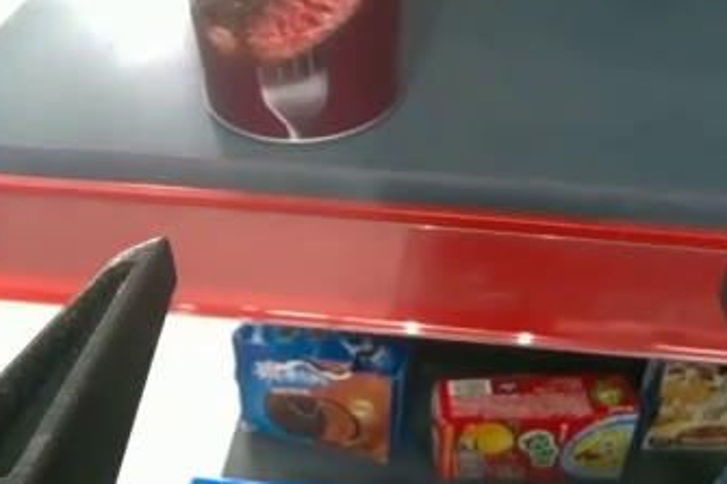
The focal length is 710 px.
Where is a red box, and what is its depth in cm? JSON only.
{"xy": [528, 428], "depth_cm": 56.2}
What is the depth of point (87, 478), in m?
0.093
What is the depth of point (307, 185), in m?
0.222
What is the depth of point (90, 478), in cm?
9.3
